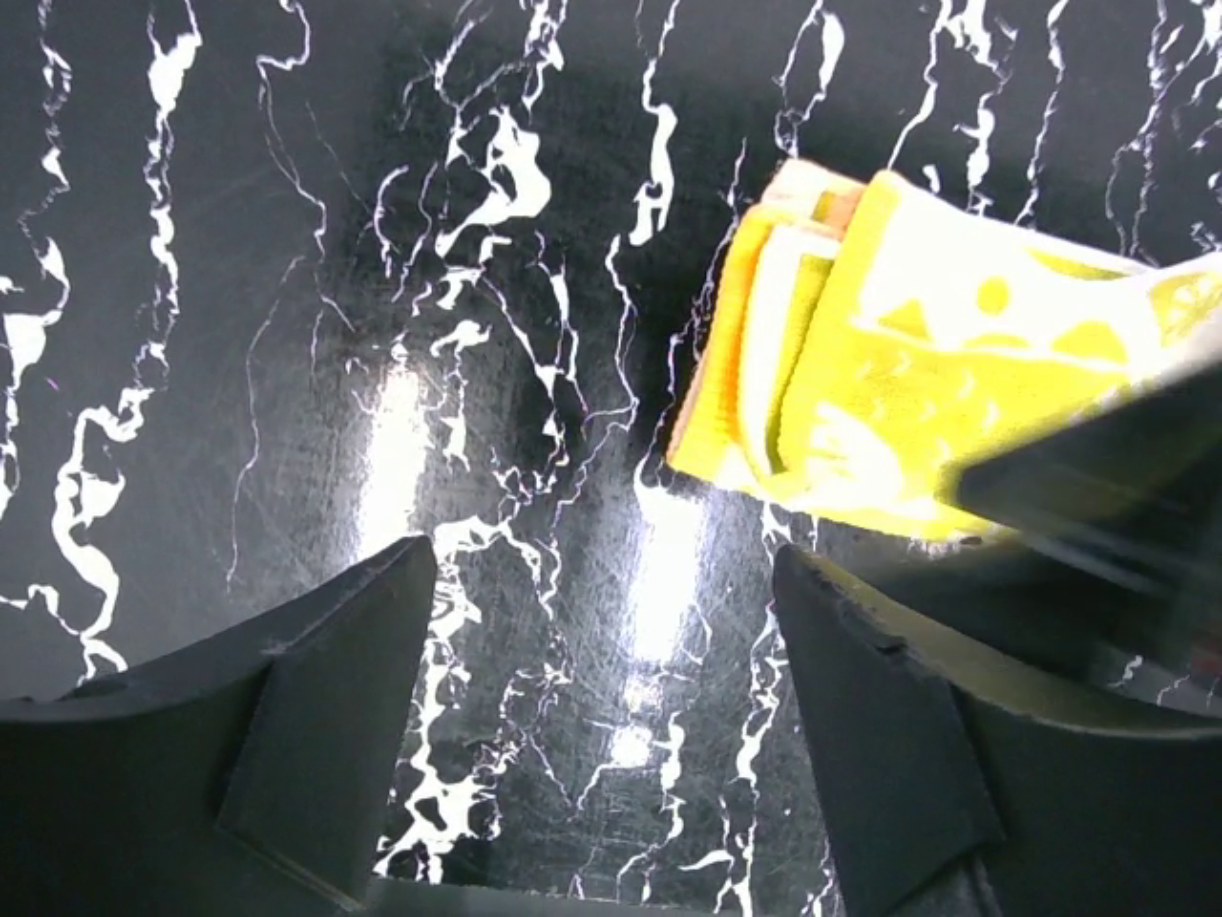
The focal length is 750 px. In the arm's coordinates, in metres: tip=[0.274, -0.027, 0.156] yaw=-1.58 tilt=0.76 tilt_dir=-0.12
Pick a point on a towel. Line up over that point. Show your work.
Towel: pixel (902, 335)
Where the gripper would land: (568, 473)
Error right in the image ≈ 0.124 m
Error up in the image ≈ 0.056 m
Image right, in the arm's axes = (cos(yaw), sin(yaw)) = (cos(-1.58), sin(-1.58)) = (-0.009, -1.000)
Image up, in the arm's axes = (-sin(yaw), cos(yaw)) = (1.000, -0.009)
Move = error right × image right + error up × image up = 0.124 × (-0.009, -1.000) + 0.056 × (1.000, -0.009) = (0.055, -0.125) m
Goal = tip + move = (0.274, -0.027) + (0.055, -0.125) = (0.329, -0.152) m
Length of the move = √(0.055² + (-0.125)²) = 0.137 m
Lined up to begin with (within 0.02 m)? 0.137 ≥ 0.02, so no
